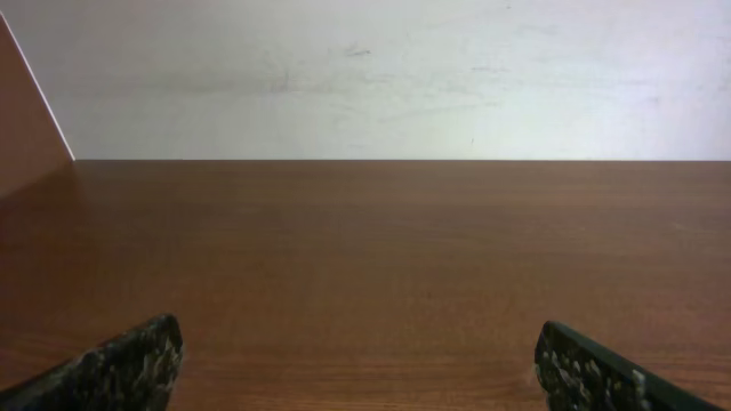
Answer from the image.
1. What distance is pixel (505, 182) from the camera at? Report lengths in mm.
553 mm or so.
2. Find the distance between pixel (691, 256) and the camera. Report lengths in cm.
Pixel (691, 256) sits about 39.2 cm away.
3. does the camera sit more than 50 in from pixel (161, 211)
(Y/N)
N.
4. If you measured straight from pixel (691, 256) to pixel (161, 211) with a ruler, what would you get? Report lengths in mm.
About 639 mm.
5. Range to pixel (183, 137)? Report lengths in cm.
Roughly 63.5 cm from the viewpoint.
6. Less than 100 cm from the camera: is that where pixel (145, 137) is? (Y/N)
Y.
